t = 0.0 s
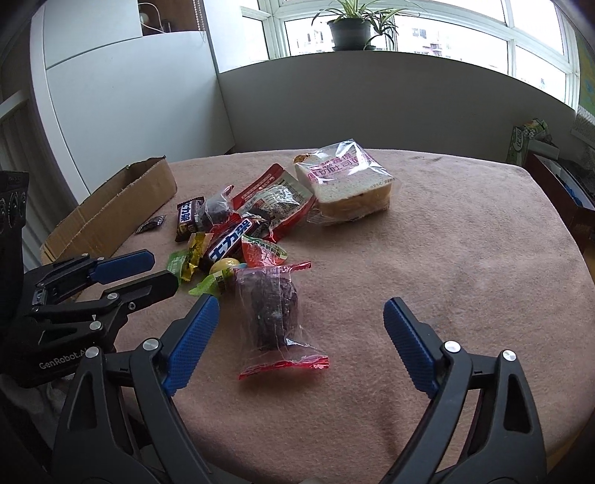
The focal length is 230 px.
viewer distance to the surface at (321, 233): 21.9 cm.
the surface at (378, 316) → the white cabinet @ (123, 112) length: 65.2 cm.
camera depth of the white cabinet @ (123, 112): 37.4 cm.
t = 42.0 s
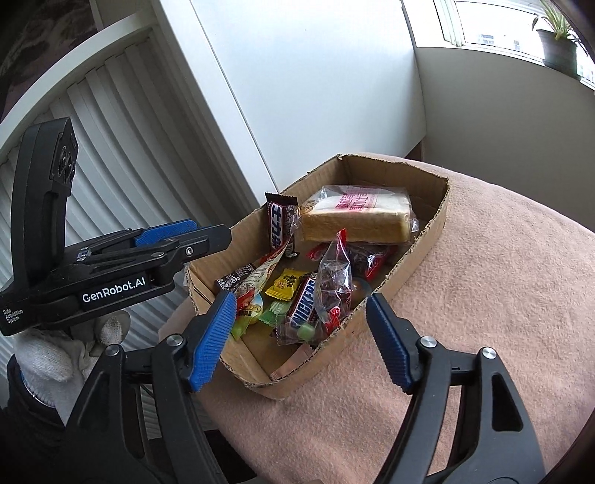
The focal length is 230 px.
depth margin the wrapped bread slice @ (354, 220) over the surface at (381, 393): 6.6 cm.
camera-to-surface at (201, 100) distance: 20.4 cm.
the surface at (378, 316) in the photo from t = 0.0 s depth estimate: 14.6 cm.
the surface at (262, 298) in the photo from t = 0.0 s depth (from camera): 13.7 cm.
